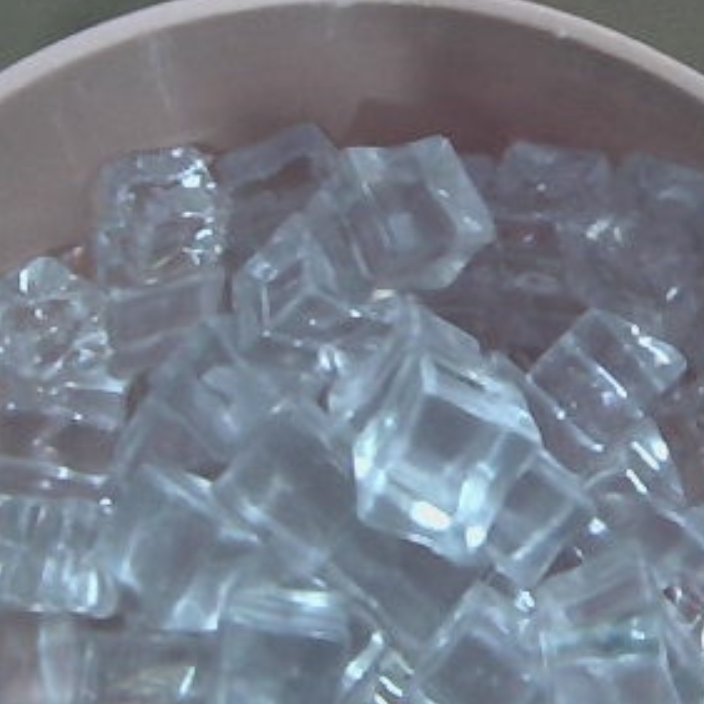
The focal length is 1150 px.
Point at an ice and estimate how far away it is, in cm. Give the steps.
Position in the image: (283, 637)
Edge pixels: (213, 676), (340, 676)
Span in pixels = 340 − 213 = 127 px
Physical span ≈ 2.3 cm
Depth = focal length × physical span ÷ span in pixels = 1150 × 2.3 ÷ 127 = 20.8 cm
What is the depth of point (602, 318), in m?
0.212
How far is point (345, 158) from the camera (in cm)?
20.0
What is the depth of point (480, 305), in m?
0.215
